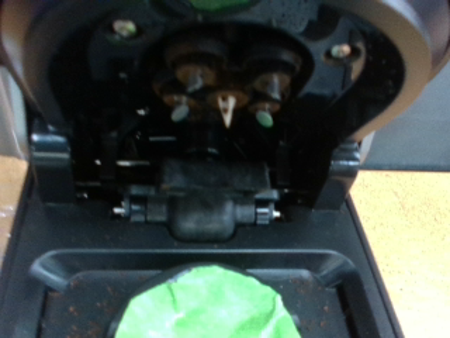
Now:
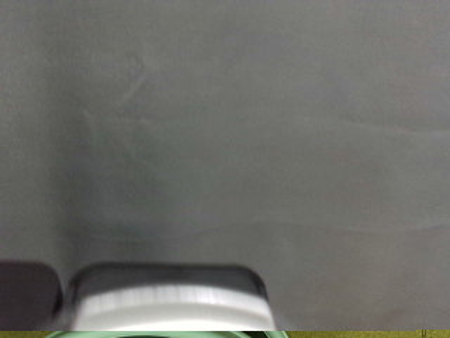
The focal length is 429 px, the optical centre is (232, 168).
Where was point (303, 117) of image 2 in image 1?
out of view
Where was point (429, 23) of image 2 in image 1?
out of view
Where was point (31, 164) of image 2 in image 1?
out of view
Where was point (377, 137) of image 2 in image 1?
out of view
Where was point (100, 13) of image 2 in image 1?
out of view
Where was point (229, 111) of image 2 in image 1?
out of view
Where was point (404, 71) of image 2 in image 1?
out of view
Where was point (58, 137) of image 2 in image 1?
out of view
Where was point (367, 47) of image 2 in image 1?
out of view
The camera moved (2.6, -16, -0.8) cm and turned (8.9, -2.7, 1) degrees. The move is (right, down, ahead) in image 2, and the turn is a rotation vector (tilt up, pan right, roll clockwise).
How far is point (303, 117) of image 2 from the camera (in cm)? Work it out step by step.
Match in image 1: out of view, so can't triangulate
Estimated depth ≈ 41.1 cm
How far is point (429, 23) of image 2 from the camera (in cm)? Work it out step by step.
Match in image 1: out of view, so can't triangulate
Estimated depth ≈ 38.5 cm
